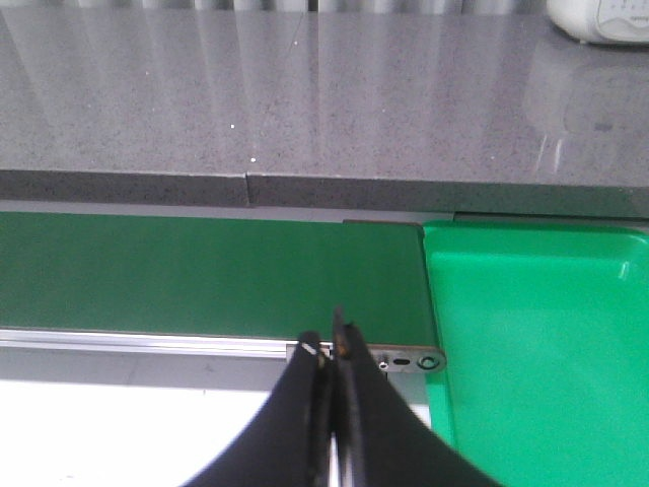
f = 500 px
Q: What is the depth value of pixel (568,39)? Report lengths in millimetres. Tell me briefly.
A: Its depth is about 881 mm.
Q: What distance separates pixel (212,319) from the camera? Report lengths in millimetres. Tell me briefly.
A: It's 398 mm away.
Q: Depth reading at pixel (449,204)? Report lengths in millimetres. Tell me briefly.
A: It's roughly 529 mm from the lens.
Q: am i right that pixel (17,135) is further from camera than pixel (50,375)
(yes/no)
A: Yes
